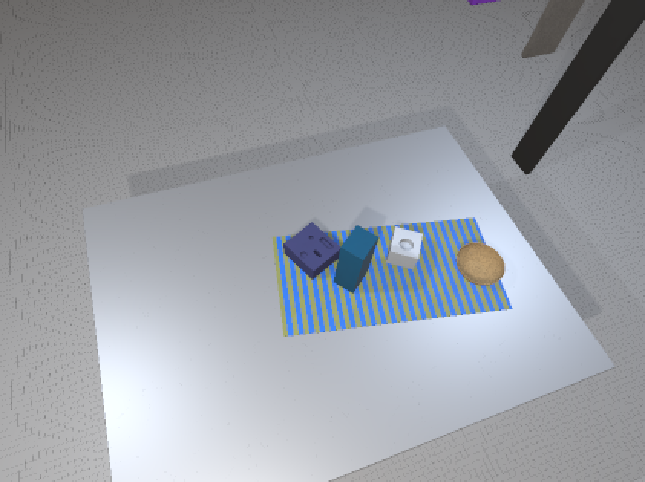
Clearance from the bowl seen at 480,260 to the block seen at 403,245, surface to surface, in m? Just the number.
0.108

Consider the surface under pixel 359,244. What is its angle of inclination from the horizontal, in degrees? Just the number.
0

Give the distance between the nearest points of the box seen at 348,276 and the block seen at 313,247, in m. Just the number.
0.027

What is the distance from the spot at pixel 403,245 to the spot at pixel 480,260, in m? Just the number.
0.242

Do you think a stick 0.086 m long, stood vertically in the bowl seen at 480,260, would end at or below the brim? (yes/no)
No

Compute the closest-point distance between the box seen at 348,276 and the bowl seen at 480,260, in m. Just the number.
0.252

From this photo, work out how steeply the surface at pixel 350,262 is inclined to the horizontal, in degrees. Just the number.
89

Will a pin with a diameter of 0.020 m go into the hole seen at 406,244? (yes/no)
Yes

